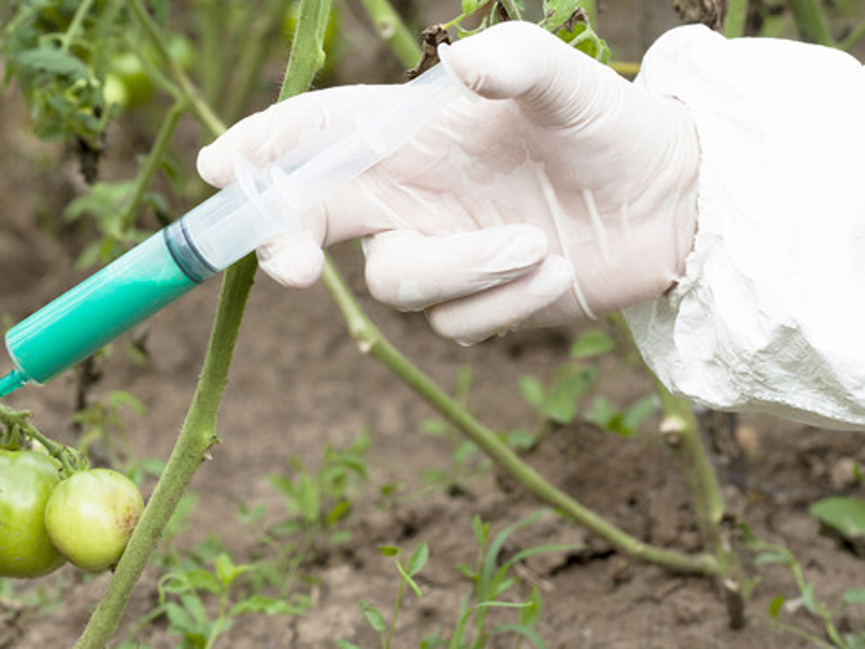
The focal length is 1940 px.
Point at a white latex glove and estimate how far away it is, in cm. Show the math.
Position in the image: (501, 191)
Endpoints: (209, 181), (696, 184)
Apparent size = sqrt((696 - 209)^2 + (184 - 181)^2) = 487 px
Real size: about 15.5 cm
Distance from the camera = focal length * real size / apparent size = 1940 * 15.5 / 487 = 61.7 cm
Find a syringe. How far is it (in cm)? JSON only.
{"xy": [217, 235], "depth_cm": 56.2}
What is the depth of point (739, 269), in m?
0.611
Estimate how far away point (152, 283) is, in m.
0.564
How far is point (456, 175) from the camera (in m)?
0.640
